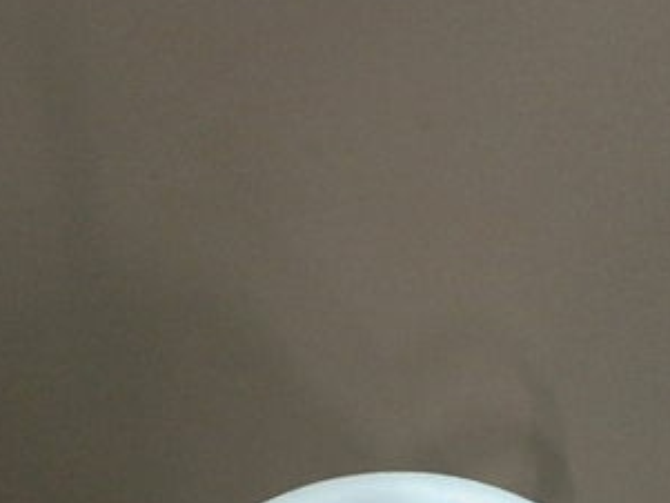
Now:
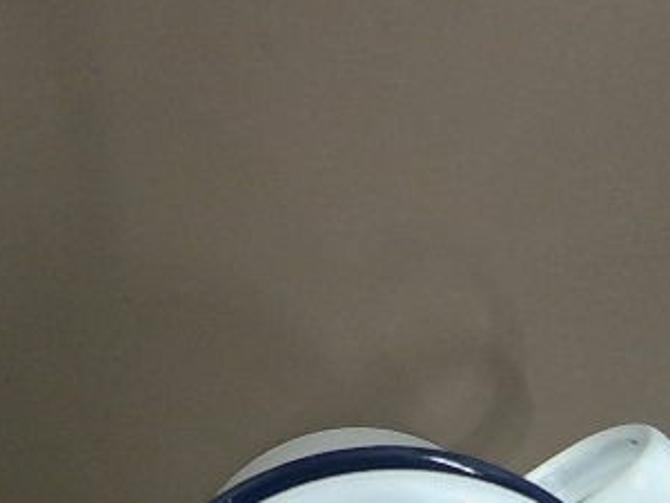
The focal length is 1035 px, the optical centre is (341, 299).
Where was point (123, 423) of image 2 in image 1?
out of view
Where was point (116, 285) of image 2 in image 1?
[174, 383]
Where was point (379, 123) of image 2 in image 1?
[423, 221]
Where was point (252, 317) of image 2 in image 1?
[305, 410]
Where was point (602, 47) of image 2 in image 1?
[635, 143]
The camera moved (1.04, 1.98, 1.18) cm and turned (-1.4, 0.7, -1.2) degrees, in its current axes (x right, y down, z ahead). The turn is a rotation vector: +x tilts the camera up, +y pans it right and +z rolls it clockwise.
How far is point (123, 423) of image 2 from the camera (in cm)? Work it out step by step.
Same point in image 1: out of view, so can't triangulate
Estimated depth: about 28.7 cm
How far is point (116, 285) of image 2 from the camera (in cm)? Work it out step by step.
Same point in image 1: (174, 383)
Lens distortion: small
Corrected for the turn = (174, 383) rotated by (1.4, -0.7, 1.2) degrees = (160, 354)
Parallax in y = 354 - 285 = 69 px
Pixels from centre = 354 - 299 = 55 px
Depth = (focal length * move down - pixels from centre * move ahead) / parallax = (1035 * 1.98 - 55 * 1.18) / 69 = (2049.3 - 64.9) / 69 = 1984.4 / 69 = 28.8 cm
